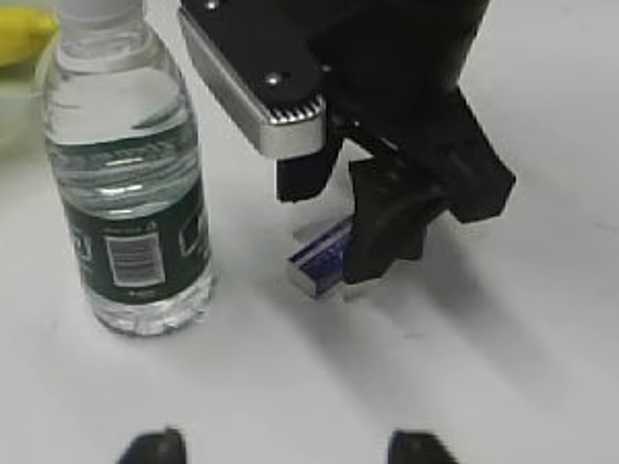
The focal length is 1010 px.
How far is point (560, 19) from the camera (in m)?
0.591
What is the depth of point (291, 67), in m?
0.342
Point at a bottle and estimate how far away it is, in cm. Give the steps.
Position in the image: (120, 120)
Edges: (48, 151), (194, 126)
Apparent span = sqrt((194 - 48)^2 + (151 - 126)^2) = 148 px
Real span: about 5.5 cm
Depth = focal length * real span / apparent span = 1010 * 5.5 / 148 = 37.5 cm
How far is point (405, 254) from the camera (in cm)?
45.9
